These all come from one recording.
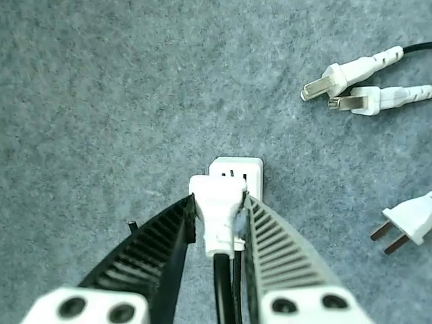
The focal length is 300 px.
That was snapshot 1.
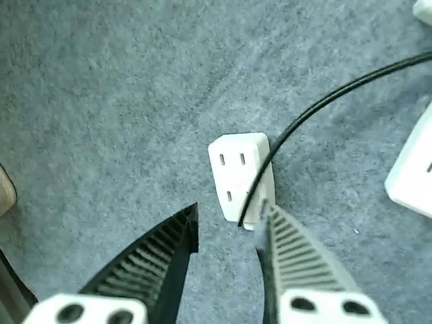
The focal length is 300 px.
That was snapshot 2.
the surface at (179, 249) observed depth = 105 mm
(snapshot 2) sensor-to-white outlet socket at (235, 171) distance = 163 mm
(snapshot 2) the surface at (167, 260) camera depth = 94 mm
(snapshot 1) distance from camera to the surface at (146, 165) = 198 mm
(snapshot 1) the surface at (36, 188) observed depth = 213 mm
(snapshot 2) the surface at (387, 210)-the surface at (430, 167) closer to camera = the surface at (430, 167)
